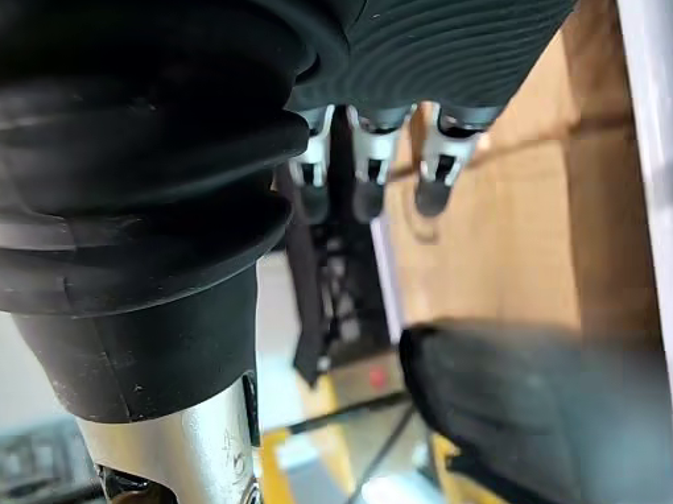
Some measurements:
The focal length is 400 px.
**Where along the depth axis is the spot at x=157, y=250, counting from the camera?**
5.4 cm

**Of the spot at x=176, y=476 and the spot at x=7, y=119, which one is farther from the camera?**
the spot at x=176, y=476

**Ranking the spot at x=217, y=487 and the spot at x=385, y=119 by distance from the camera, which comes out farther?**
the spot at x=385, y=119

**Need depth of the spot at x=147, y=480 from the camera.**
7.0 cm

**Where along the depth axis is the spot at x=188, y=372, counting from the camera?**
6.6 cm

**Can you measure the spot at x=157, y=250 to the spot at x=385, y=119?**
9.6 cm

